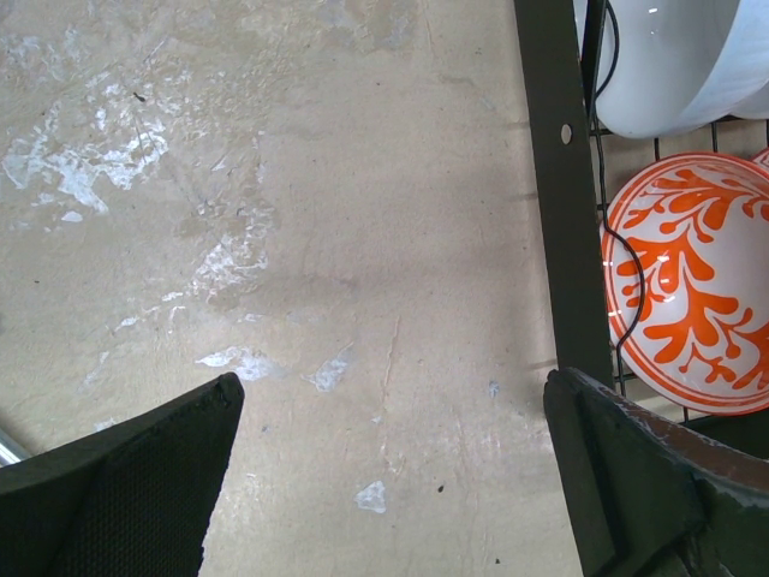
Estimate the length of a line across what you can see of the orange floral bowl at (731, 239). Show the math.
Actual size ≈ 10.9 cm
Opposite edges: (713, 153), (737, 413)
Size in the image = sqrt((737 - 713)^2 + (413 - 153)^2) = 261 px
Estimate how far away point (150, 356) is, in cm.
24.2
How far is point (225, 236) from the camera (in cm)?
24.6
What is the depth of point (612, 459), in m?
0.111
